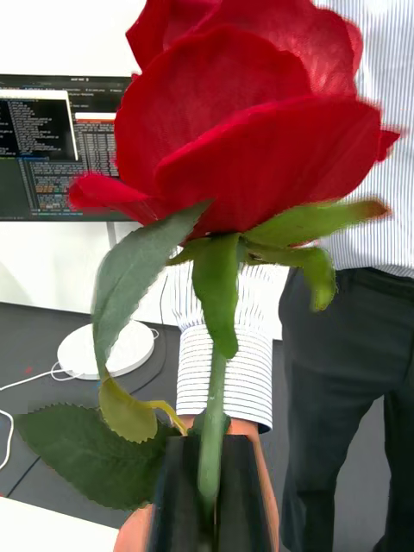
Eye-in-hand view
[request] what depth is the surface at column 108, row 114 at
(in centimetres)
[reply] 139.2 cm
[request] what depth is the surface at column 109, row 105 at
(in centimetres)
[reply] 137.7 cm
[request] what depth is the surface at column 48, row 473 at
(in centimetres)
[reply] 127.2 cm
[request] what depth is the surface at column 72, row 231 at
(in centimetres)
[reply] 211.8 cm
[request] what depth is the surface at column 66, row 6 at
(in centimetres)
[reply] 140.5 cm
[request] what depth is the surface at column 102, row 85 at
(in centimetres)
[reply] 134.3 cm
